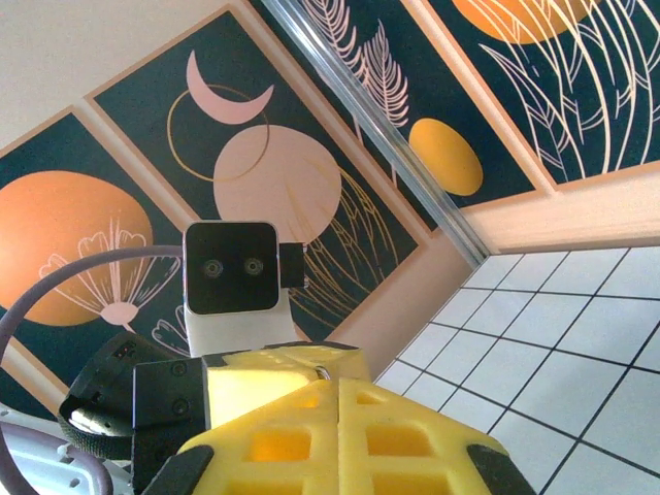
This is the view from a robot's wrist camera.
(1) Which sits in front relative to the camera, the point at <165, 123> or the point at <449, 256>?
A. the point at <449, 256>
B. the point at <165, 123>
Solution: B
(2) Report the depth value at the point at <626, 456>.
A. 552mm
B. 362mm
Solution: B
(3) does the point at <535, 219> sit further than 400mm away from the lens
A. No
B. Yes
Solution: B
